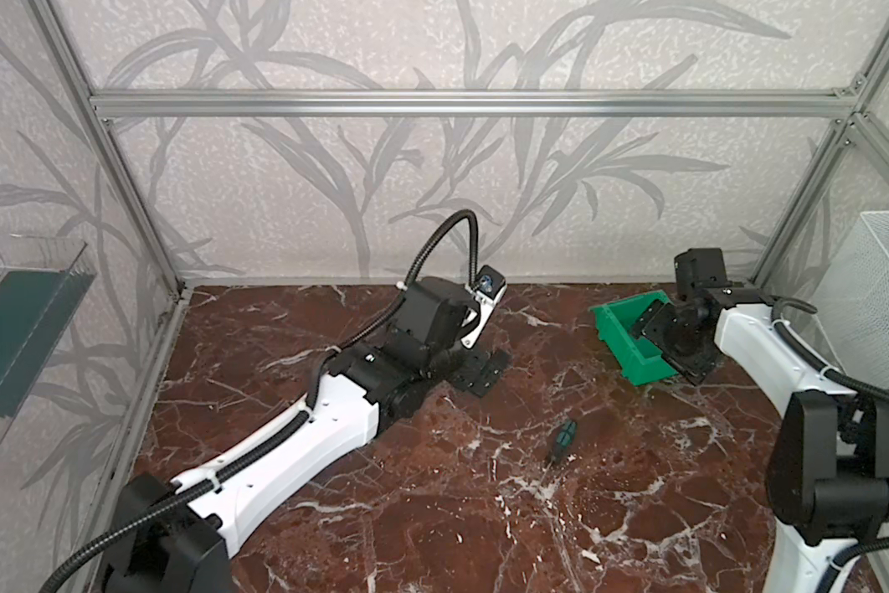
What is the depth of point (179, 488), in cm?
46.3
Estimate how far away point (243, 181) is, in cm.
109.8
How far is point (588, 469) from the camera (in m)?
0.978
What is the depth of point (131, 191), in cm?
106.6
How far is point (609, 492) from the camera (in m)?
0.951
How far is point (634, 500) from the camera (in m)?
0.942
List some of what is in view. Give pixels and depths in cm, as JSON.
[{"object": "green black screwdriver", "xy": [568, 433], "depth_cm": 99.7}]
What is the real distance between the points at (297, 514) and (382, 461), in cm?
15.2
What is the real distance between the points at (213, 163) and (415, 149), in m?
0.350
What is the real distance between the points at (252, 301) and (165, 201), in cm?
23.8
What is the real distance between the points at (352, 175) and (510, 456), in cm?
55.6
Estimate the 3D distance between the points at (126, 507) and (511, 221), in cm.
88.0
